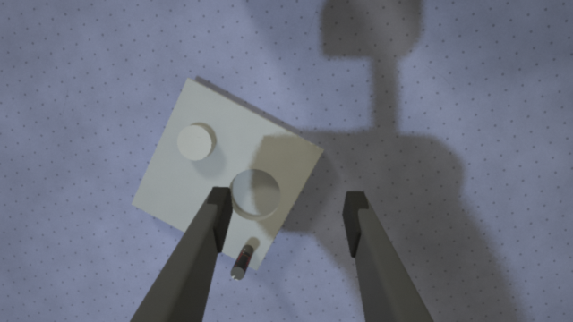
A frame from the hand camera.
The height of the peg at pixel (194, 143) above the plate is 0.3 in.
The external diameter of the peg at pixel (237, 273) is 0.3 in.
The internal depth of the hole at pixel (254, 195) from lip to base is 0.3 in.
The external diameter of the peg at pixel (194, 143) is 0.9 in.
